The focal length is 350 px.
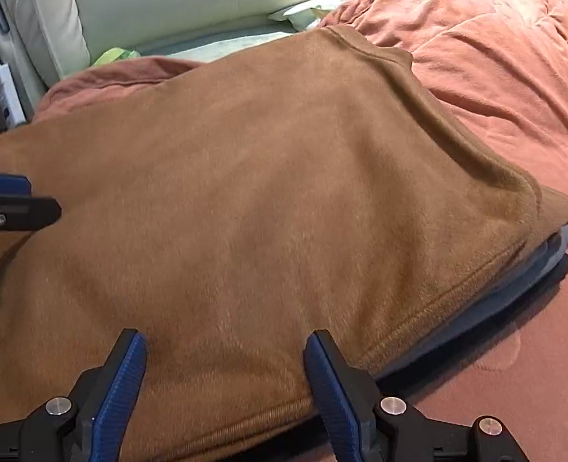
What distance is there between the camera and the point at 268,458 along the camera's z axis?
0.14 metres

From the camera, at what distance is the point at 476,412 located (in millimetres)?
154

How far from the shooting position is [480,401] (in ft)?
0.52

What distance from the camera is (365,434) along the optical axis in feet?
0.23

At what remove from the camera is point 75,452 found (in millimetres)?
57

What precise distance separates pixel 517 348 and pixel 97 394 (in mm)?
212

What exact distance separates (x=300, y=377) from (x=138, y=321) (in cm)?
6.5

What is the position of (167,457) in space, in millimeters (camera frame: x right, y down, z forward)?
(-36, 75, 101)

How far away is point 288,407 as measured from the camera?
0.357 feet

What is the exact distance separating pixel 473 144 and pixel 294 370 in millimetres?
145

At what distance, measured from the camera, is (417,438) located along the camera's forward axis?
0.223ft

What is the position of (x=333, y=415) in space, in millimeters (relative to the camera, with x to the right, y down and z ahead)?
(14, 47, 87)

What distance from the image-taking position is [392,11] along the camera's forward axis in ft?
1.45

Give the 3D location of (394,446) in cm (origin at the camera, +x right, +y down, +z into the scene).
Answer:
(2.5, 4.5, 6.6)

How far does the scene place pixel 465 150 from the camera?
0.571 feet

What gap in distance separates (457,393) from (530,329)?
70 millimetres
